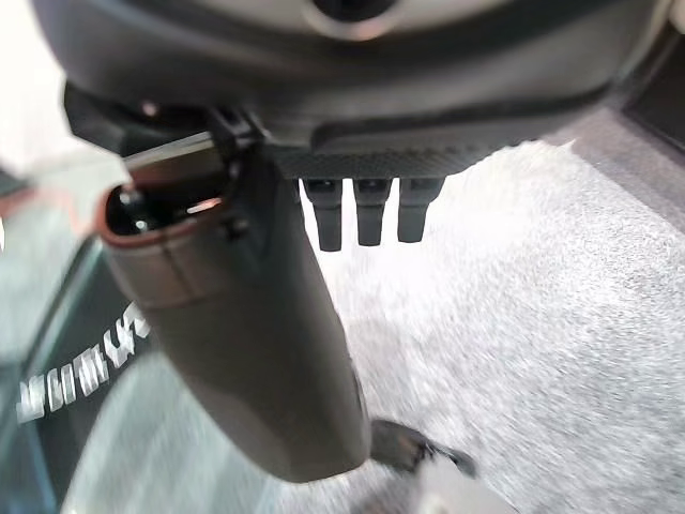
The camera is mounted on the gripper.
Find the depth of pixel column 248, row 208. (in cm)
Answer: 6.2
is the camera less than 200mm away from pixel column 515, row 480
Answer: no
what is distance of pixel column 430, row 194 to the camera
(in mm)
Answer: 106
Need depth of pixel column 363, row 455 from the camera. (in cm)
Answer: 11.0
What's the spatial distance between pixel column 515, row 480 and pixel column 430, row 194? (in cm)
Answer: 56.2
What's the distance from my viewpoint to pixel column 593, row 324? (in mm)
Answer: 539
